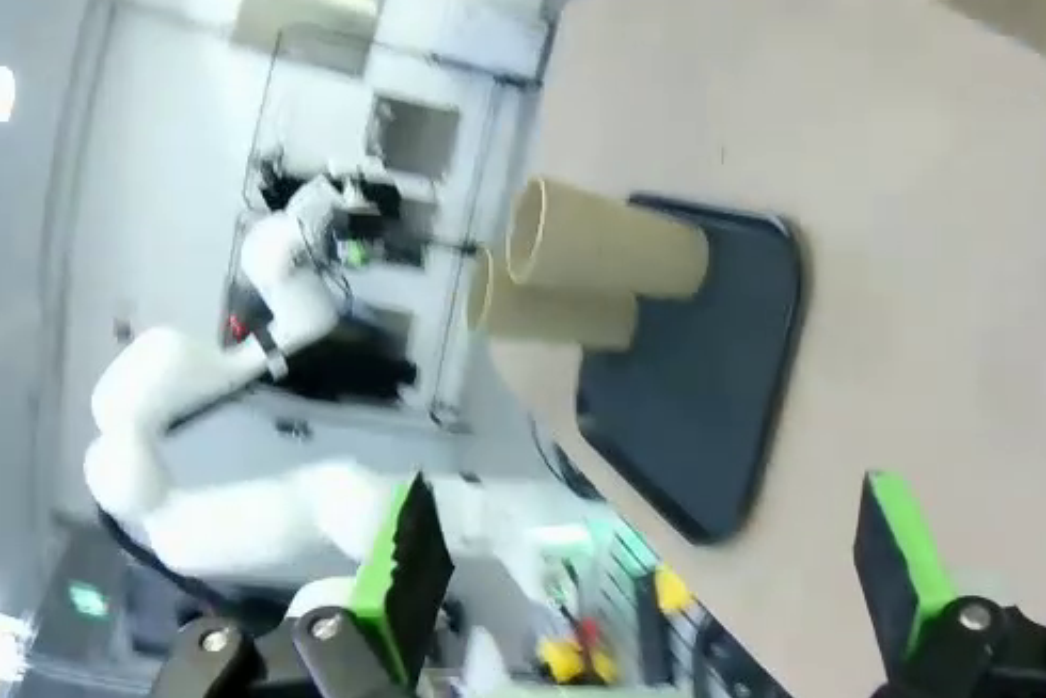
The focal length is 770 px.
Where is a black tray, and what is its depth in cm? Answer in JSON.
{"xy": [675, 408], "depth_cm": 67.1}
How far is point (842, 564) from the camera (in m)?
0.460
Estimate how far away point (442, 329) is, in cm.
435.1
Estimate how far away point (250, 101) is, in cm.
375.9
